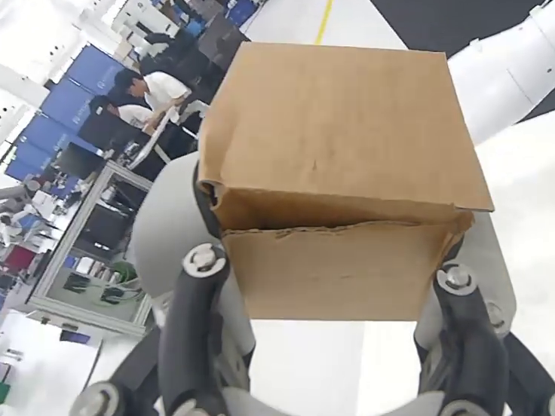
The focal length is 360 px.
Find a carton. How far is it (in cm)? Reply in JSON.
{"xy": [338, 126], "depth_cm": 11.6}
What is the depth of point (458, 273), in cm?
9.2
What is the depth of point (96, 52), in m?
5.63
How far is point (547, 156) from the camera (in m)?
0.65
